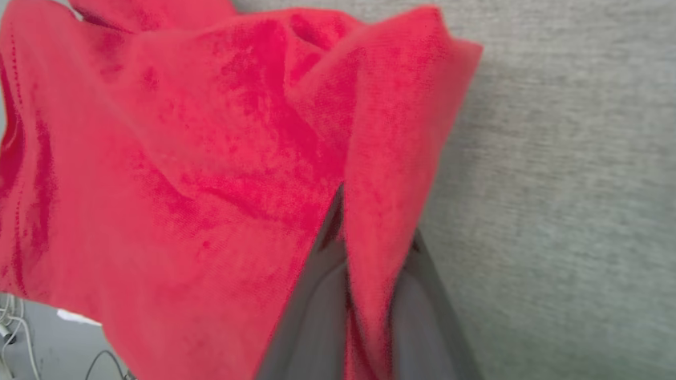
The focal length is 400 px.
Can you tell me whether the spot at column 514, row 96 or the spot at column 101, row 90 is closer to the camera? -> spot at column 514, row 96
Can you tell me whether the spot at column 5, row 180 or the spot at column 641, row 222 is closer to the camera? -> spot at column 641, row 222
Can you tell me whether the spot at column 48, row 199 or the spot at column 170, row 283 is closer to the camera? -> spot at column 170, row 283
